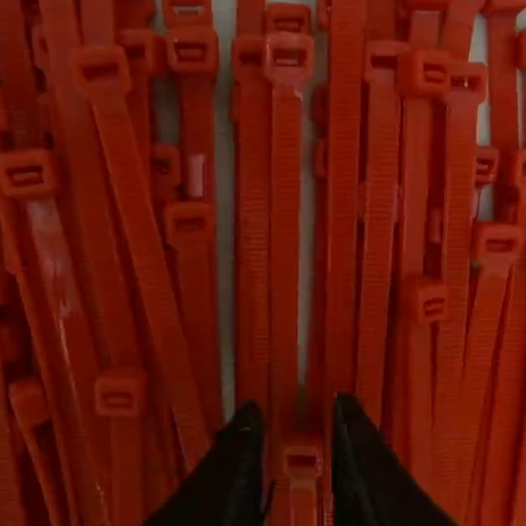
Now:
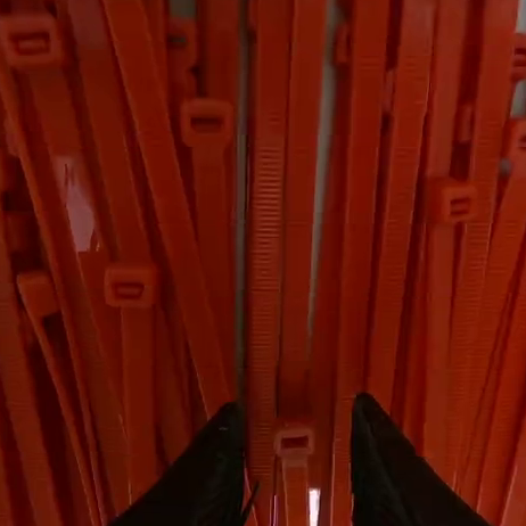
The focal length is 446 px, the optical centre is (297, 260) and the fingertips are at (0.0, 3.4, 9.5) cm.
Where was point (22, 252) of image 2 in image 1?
[15, 361]
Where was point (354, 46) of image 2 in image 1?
[329, 160]
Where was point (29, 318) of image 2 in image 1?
[19, 427]
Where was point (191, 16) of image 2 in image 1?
[176, 142]
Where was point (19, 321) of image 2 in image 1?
[10, 430]
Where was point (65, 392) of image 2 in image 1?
[53, 501]
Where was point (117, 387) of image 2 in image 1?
[106, 493]
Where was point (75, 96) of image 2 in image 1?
[66, 219]
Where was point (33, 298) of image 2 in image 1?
[25, 410]
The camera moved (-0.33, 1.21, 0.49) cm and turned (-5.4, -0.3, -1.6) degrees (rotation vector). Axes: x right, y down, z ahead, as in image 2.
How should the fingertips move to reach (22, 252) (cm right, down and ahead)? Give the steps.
Match in image 1: (15, 361)
Lens distortion: small
Without the rotation = (15, 361) rotated by (5.4, 0.3, 1.6) degrees = (21, 310)
Disparity in y = 310 − 252 = 58 px
Pixels from centre = 310 − 260 = 50 px
Depth = (focal length × move down − pixels from centre × move ahead) ÷ disparity = (446 × 1.21 − 50 × 0.49) ÷ 58 = (539.66 − 24.5) ÷ 58 = 515.16 ÷ 58 = 8.9 cm
Right of the camera = (x − centre x) × depth ÷ focal length = (22 − 297) × 8.9 ÷ 446 = -5.5 cm
Down from the camera = (y − centre y) × depth ÷ focal length = (252 − 260) × 8.9 ÷ 446 = -0.2 cm
From the fingertips = (right, down, depth) − fingertips = (-5.5, -0.2, 8.9) − (0.0, 3.4, 9.5) = (-5.5, -3.6, -0.6) cm
Would closing now pinch that exact spot? no
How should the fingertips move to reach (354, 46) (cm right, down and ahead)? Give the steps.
Match in image 1: (329, 160)
Lens distortion: small
Without the rotation = (329, 160) rotated by (5.4, 0.3, 1.6) degrees = (336, 116)
Disparity in y = 116 − 46 = 70 px
Pixels from centre = 116 − 260 = -144 px
Depth = (focal length × move down − pixels from centre × move ahead) ÷ disparity = (446 × 1.21 − (-144) × 0.49) ÷ 70 = (539.66 − (-70.56)) ÷ 70 = 610.22 ÷ 70 = 8.7 cm
Right of the camera = (x − centre x) × depth ÷ focal length = (354 − 297) × 8.7 ÷ 446 = 1.1 cm
Down from the camera = (y − centre y) × depth ÷ focal length = (46 − 260) × 8.7 ÷ 446 = -4.2 cm
From the fingertips = (right, down, depth) − fingertips = (1.1, -4.2, 8.7) − (0.0, 3.4, 9.5) = (1.1, -7.6, -0.8) cm
Would closing now pinch that exact spot? no
